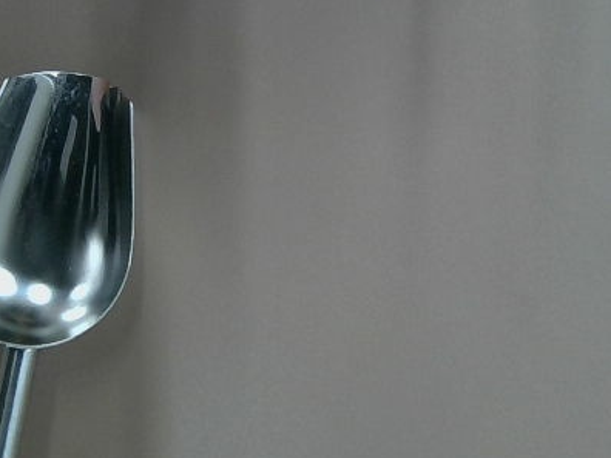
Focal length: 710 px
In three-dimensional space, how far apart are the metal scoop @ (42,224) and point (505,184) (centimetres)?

25.3cm

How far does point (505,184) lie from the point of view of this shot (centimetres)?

40.8cm

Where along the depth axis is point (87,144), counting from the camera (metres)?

0.374m

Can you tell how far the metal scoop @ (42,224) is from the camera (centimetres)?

35.9cm

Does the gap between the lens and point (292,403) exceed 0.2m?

yes

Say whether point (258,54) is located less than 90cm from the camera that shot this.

yes

